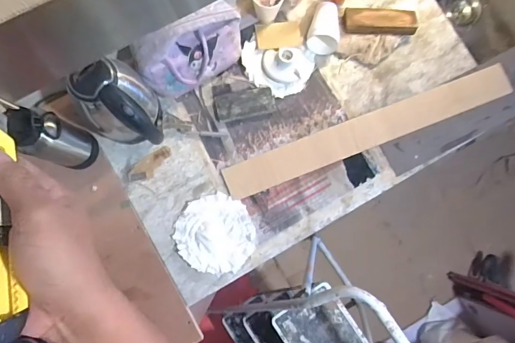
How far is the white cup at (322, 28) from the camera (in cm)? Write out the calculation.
Endpoints: (333, 3), (316, 54)
True size: about 13.2 cm
Apparent size = sqrt((333 - 316)^2 + (54 - 3)^2) = 54 px
Focal length: about 360 px
Distance from the camera = focal length * true size / apparent size = 360 * 13.2 / 54 = 88.0 cm
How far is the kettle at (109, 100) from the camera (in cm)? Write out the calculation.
Endpoints: (85, 65), (156, 144)
True size: about 22.5 cm
Apparent size = sqrt((156 - 85)^2 + (144 - 65)^2) = 106 px
Distance from the camera = focal length * true size / apparent size = 360 * 22.5 / 106 = 76.4 cm
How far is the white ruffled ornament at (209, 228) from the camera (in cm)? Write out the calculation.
Endpoints: (172, 235), (257, 235)
True size: about 19.9 cm
Apparent size = 257 - 172 = 85 px
Distance from the camera = focal length * true size / apparent size = 360 * 19.9 / 85 = 84.3 cm
